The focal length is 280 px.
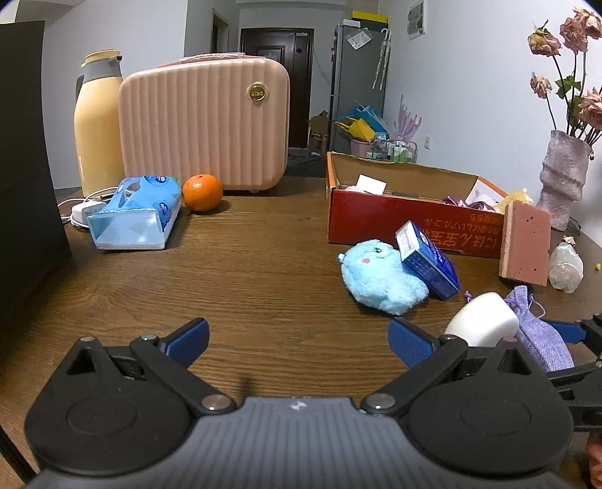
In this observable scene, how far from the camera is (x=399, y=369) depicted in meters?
0.192

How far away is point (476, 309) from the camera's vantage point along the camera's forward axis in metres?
0.173

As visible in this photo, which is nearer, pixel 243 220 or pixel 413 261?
pixel 413 261

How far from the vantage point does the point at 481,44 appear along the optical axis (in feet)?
2.974

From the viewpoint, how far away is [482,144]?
1.087 metres

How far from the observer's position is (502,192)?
1.350ft

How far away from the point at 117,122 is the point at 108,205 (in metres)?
0.260

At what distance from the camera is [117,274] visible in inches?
10.61

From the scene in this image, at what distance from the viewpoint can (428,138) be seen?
169.6cm

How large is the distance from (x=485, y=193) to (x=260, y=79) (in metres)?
0.464

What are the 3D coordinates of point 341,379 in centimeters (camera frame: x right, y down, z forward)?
(3.0, 9.1, 18.5)

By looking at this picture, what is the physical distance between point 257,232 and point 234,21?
4.588 meters

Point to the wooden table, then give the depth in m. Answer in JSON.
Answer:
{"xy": [263, 271], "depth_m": 0.294}

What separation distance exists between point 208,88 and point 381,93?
2.827m

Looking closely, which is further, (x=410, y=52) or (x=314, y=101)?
(x=314, y=101)

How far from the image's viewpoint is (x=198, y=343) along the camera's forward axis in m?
0.124

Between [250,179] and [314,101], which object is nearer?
[250,179]

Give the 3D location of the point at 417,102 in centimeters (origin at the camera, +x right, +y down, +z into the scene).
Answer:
(91.1, -115.1, 181.9)
